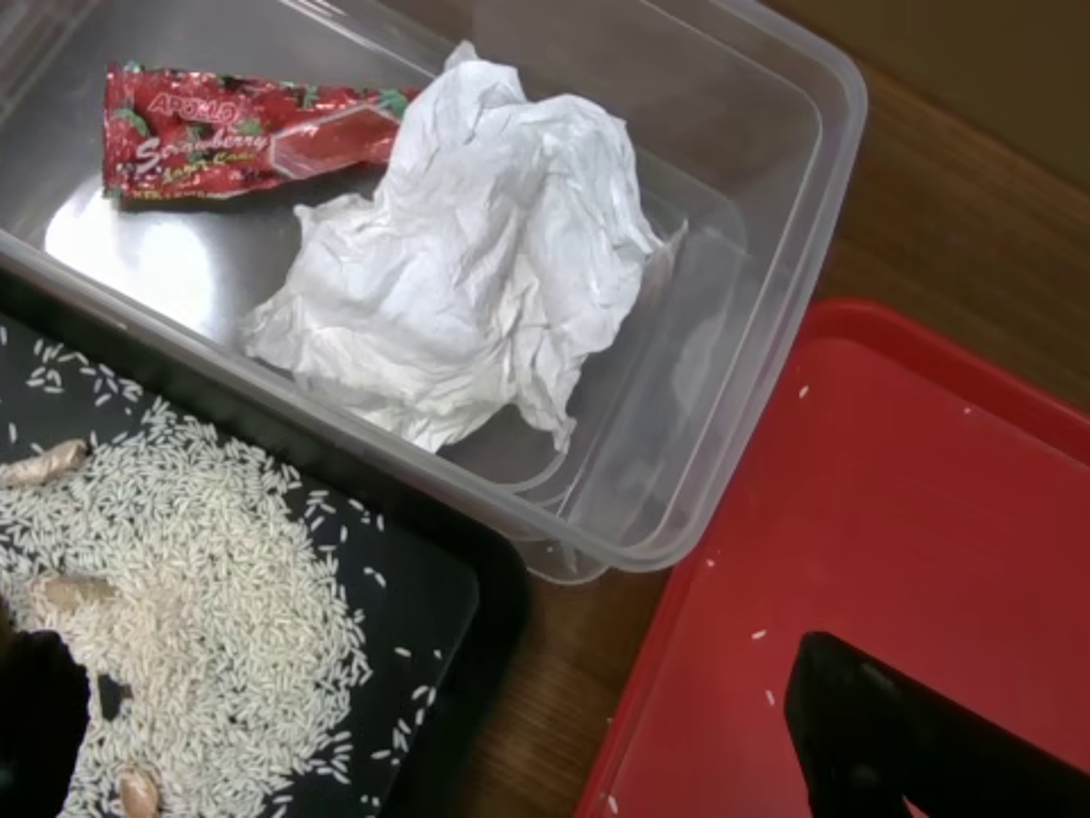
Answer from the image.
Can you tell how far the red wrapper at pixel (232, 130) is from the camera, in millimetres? 303 mm
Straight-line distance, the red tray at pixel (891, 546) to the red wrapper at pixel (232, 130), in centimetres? 33.0 cm
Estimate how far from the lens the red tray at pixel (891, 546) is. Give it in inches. 12.4 in
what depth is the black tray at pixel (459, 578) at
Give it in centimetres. 28.9 cm
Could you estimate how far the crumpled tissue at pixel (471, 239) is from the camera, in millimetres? 268 mm
